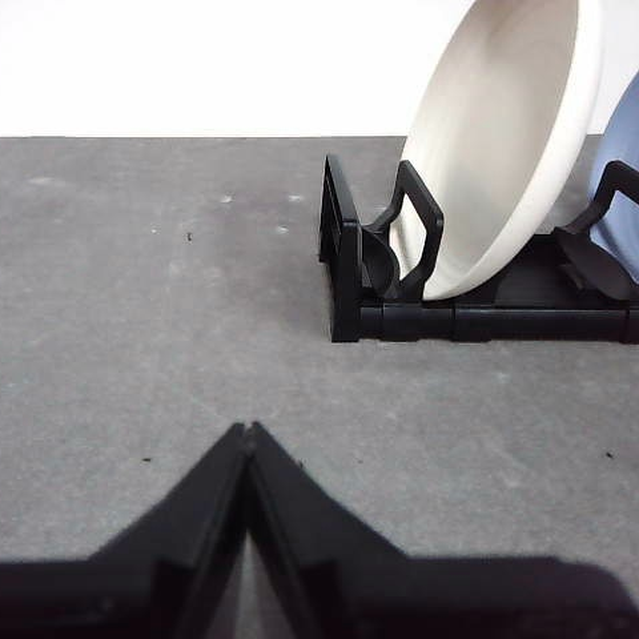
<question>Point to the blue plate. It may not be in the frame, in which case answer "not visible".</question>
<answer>[638, 160]</answer>
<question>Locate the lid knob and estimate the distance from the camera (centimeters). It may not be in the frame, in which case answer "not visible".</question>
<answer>not visible</answer>
